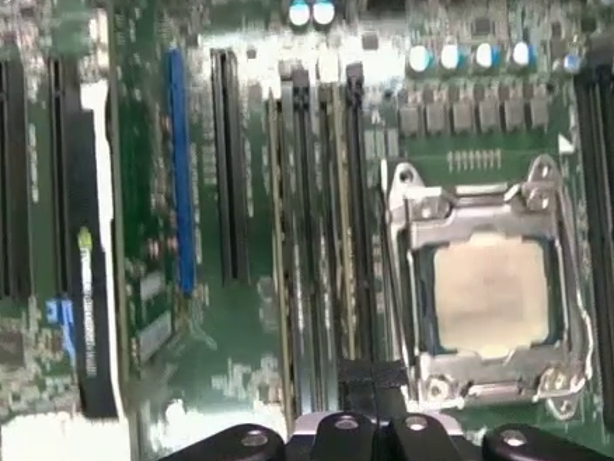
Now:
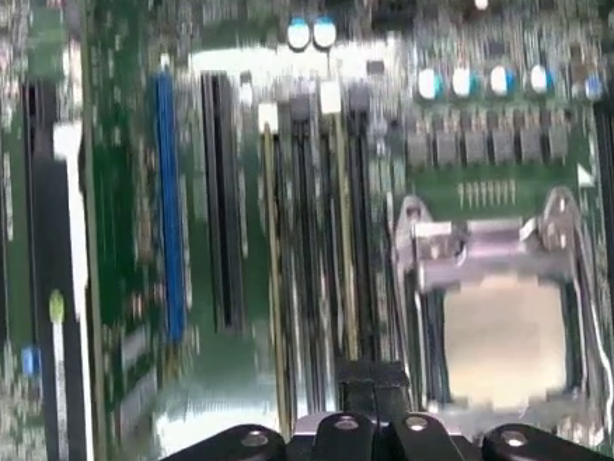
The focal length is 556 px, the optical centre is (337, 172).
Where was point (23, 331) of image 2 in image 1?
[47, 285]
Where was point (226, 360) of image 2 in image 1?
[233, 314]
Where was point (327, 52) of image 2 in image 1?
[326, 30]
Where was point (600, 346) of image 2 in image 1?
[581, 303]
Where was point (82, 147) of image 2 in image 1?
[108, 101]
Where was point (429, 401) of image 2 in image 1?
[421, 353]
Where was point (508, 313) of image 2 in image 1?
[494, 269]
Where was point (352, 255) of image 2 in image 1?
[349, 217]
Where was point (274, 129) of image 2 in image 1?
[277, 98]
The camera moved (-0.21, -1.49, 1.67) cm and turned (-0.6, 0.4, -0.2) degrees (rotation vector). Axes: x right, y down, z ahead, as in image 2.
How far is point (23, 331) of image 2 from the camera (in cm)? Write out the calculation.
Match in image 1: (47, 285)
Lens distortion: small
Without the rotation = (47, 285) rotated by (0.6, -0.4, 0.2) degrees = (42, 278)
Disparity in y = 278 - 331 = -53 px
Pixels from centre = 278 - 172 = 106 px
Depth = (focal length × move down - pixels from centre × move ahead) / disparity = (556 × (-1.49) - 106 × 1.67) / (-53) = (-828.44 - 177.02) / (-53) = -1005.46 / (-53) = 19.0 cm
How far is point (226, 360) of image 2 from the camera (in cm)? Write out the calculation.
Match in image 1: (233, 314)
Lens distortion: small
Without the rotation = (233, 314) rotated by (0.6, -0.4, 0.2) degrees = (229, 308)
Disparity in y = 308 - 360 = -52 px
Pixels from centre = 308 - 172 = 136 px
Depth = (focal length × move down - pixels from centre × move ahead) / disparity = (556 × (-1.49) - 136 × 1.67) / (-52) = (-828.44 - 227.12) / (-52) = -1055.56 / (-52) = 20.3 cm
